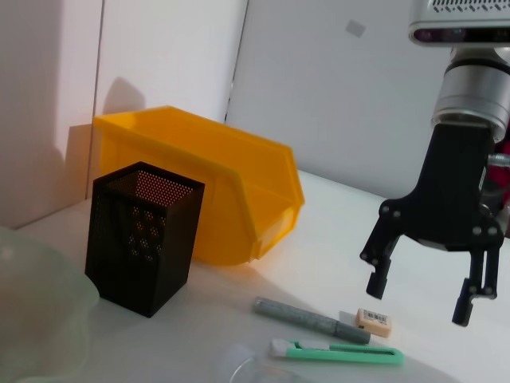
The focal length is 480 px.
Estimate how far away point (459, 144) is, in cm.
35.4
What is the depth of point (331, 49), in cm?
84.2
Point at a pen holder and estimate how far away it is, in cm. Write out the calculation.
Position in the image: (144, 240)
Edge pixels: (126, 308), (152, 166)
Span in the image = √((152 - 126)² + (308 - 166)²) = 144 px
Physical span ≈ 13.1 cm
Distance from the camera = focal length · physical span / span in the image = 480 · 13.1 / 144 = 43.7 cm
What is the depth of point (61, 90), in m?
0.49
